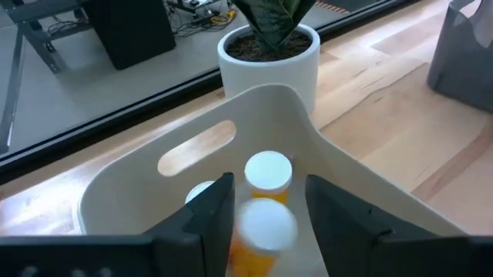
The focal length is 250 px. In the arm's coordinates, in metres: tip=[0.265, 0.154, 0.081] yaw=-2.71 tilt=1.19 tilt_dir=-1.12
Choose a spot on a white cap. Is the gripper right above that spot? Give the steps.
White cap: pixel (264, 231)
Going straight down, the gripper lands at: (271, 206)
Gap right in the picture ≈ -0.004 m
Gap up in the picture ≈ -0.013 m
Picture right, in the arm's axes = (cos(yaw), sin(yaw)) = (cos(-2.71), sin(-2.71)) = (-0.908, -0.418)
Picture up, in the arm's axes = (-sin(yaw), cos(yaw)) = (0.418, -0.908)
Move = gap right × picture right + gap up × picture up = -0.004 × (-0.908, -0.418) + (-0.013) × (0.418, -0.908) = (-0.002, 0.013) m
Target = tip + move = (0.265, 0.154) + (-0.002, 0.013) = (0.263, 0.167) m
Distance to move = √((-0.002)² + 0.013²) = 0.013 m
Lined up (within 0.02 m)? 0.013 < 0.02, so yes
